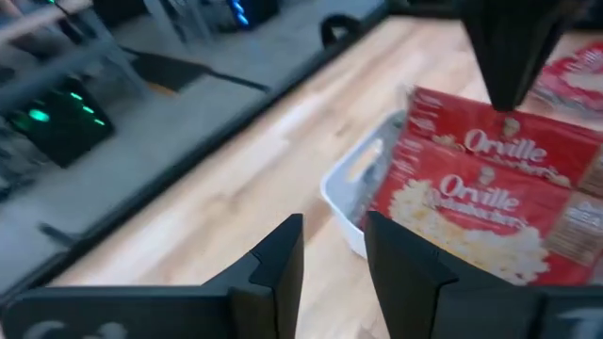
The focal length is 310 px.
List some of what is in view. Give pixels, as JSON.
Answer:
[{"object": "basket", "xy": [344, 184]}]

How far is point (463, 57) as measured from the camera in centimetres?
55.5

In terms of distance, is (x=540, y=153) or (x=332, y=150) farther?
(x=332, y=150)

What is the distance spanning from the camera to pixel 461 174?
0.253m

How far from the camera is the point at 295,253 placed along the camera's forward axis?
0.081 m

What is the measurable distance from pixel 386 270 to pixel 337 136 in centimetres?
40.7

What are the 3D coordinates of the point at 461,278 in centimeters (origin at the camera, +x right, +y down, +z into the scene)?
(3.1, 2.1, 6.0)

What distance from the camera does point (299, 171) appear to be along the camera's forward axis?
0.447m

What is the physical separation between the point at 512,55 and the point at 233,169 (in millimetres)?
399

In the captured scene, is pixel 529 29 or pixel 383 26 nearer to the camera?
pixel 529 29

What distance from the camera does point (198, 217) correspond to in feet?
1.416

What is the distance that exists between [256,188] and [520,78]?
0.344 meters

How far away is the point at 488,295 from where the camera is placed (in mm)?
45

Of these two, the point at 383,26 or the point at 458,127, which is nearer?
the point at 458,127

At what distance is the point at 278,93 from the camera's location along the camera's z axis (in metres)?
0.591

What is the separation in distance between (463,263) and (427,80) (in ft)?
1.708

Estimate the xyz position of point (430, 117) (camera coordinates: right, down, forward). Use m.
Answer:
(0.108, -0.047, 0.260)

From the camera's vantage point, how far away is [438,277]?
6.1 centimetres
